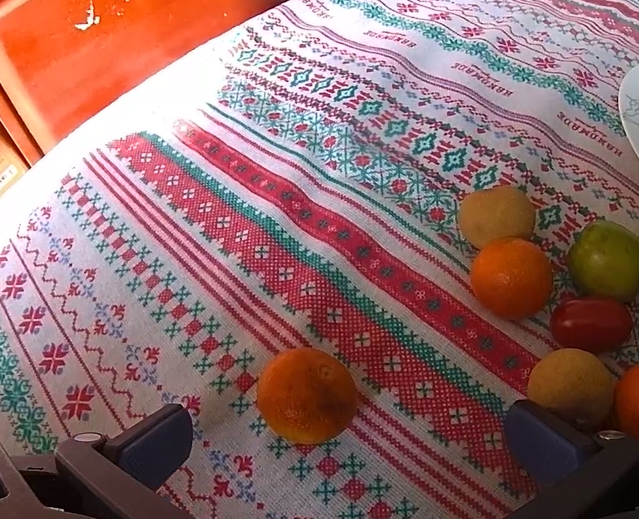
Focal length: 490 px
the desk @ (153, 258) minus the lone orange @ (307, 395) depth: 2.9 inches
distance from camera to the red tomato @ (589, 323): 5.7 inches
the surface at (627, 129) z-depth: 7.7 inches
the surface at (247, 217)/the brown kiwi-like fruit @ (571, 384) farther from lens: the surface at (247, 217)
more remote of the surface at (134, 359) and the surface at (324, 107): the surface at (324, 107)
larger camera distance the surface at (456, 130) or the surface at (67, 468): the surface at (456, 130)
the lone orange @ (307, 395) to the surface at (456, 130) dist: 6.0 inches
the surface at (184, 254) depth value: 8.1 inches
